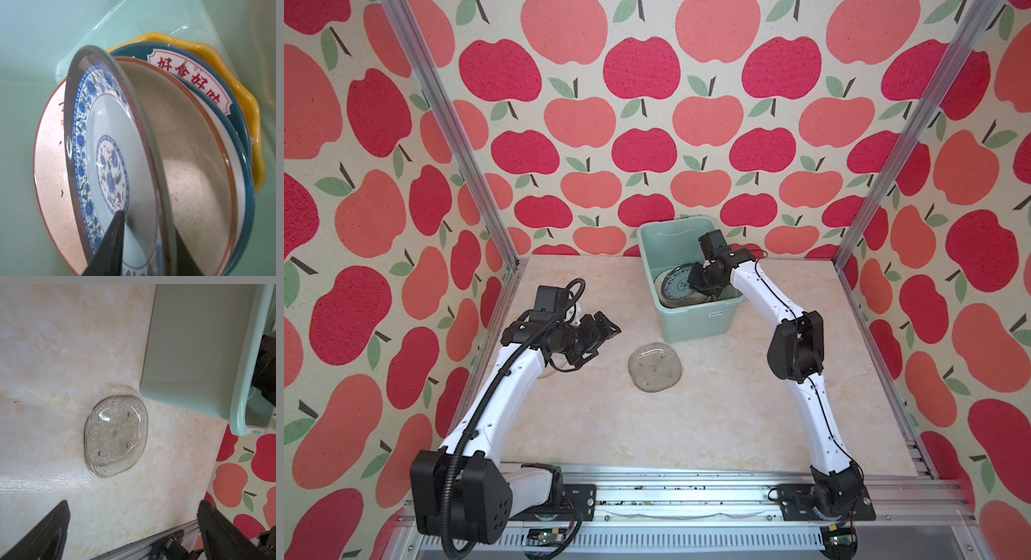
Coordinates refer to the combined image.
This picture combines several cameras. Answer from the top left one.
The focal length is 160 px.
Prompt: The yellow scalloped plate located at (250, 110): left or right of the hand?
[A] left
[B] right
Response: B

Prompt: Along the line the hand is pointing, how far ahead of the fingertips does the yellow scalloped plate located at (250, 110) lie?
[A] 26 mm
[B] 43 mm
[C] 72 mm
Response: B

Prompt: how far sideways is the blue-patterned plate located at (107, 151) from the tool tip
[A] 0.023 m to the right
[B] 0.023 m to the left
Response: B

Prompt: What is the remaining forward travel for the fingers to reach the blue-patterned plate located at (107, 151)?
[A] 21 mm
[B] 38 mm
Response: B

